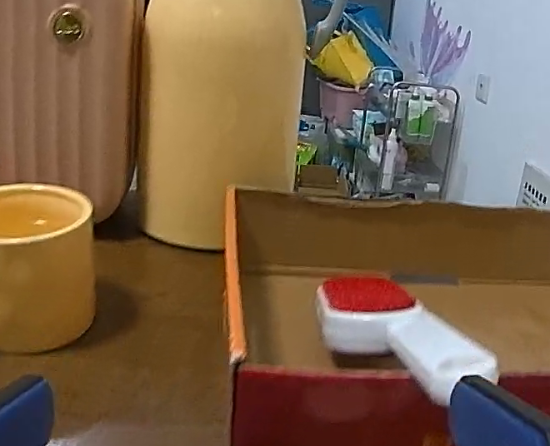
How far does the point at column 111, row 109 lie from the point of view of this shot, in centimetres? 47.5
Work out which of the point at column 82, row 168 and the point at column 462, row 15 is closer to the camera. point at column 82, row 168
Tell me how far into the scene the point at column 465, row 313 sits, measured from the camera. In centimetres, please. 45.4
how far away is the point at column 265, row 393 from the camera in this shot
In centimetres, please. 25.4
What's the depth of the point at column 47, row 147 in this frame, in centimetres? 47.5
